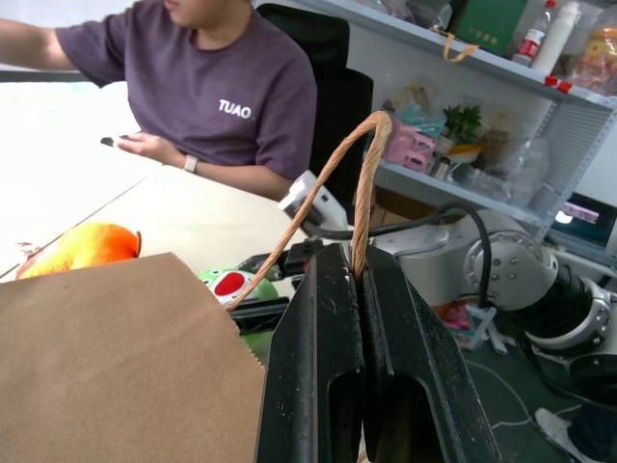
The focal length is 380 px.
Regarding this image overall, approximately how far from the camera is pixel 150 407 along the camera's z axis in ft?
0.417

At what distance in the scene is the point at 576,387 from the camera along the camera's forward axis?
307 millimetres

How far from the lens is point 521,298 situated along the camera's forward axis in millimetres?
289

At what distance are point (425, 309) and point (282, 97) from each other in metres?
0.793

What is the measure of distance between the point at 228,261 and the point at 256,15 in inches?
23.80

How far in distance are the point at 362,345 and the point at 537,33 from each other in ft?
4.833

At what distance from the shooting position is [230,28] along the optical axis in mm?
766

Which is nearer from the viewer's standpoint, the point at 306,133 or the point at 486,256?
the point at 486,256

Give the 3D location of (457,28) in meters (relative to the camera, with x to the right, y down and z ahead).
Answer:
(0.470, -0.640, 1.196)

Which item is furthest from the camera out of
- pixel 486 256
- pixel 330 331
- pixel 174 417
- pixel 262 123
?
pixel 262 123

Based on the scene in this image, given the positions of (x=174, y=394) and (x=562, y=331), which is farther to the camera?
(x=562, y=331)

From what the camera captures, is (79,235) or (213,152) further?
(213,152)

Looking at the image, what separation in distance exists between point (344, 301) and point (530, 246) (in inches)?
10.23

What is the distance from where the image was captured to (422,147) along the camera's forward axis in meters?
1.389

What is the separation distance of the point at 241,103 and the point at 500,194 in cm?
108.4

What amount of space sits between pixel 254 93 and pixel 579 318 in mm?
696

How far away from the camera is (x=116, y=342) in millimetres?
146

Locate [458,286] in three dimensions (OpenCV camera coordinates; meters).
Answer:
(0.114, 0.043, 0.289)

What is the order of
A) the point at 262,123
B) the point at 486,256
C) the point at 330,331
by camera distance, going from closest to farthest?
the point at 330,331 → the point at 486,256 → the point at 262,123

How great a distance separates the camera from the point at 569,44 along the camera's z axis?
1272 millimetres

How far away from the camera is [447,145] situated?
1.480 m

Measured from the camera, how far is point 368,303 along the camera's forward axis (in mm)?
71

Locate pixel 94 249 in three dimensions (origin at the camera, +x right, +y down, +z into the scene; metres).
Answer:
(-0.174, 0.015, 0.308)
